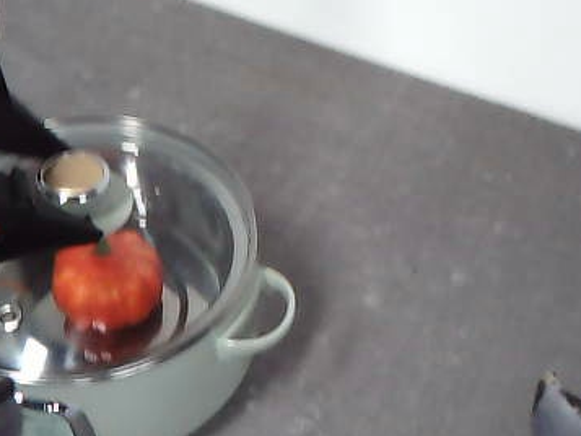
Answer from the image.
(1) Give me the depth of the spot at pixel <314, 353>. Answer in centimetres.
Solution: Close to 62 cm.
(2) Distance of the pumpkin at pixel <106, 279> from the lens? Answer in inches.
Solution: Its depth is about 21 in.
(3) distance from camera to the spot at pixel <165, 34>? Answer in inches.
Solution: That's 36 in.
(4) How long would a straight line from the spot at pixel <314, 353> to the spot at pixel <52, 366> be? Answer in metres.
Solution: Close to 0.21 m.
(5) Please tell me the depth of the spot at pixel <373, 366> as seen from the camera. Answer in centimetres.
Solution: Looks like 61 cm.
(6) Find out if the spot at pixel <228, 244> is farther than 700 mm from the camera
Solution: nope
